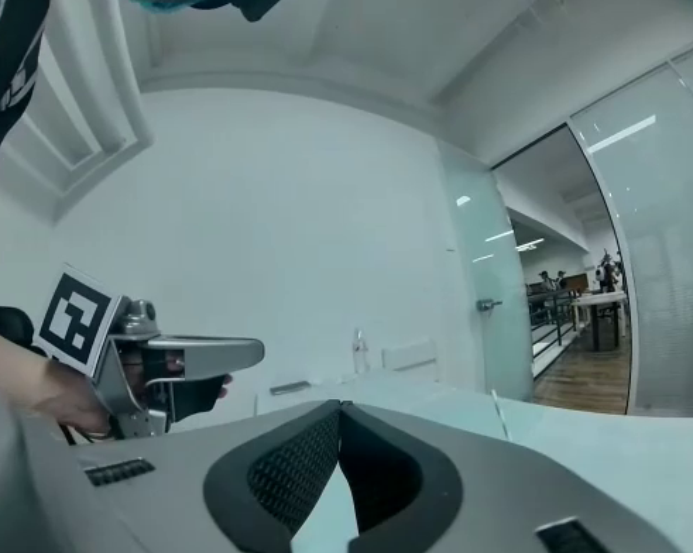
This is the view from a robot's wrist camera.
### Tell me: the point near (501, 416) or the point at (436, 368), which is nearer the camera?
the point near (501, 416)

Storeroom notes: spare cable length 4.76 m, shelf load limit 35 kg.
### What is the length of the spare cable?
The spare cable is 4.76 m long.

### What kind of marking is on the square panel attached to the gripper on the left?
A black and white square code

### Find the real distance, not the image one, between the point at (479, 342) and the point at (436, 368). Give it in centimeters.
Best guess: 35.9 cm.

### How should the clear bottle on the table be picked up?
Gently around its body, keeping it upright

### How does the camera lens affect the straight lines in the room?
They look curved, like a fisheye view

